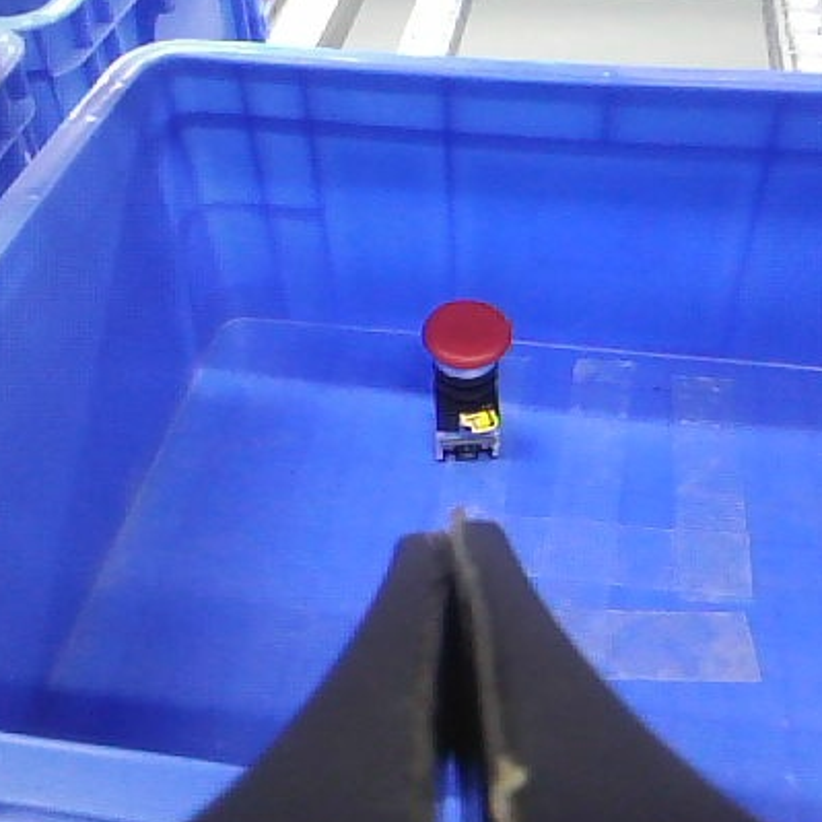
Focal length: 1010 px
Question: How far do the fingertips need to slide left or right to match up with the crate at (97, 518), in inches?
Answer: left: 5.8

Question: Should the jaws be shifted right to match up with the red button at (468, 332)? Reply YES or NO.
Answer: YES

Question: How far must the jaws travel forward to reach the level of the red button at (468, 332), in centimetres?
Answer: 31.1

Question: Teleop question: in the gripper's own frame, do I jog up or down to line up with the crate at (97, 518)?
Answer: down

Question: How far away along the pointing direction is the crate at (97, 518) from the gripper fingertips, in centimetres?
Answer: 27.9

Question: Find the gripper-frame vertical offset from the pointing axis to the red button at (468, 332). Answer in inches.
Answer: down: 3.3

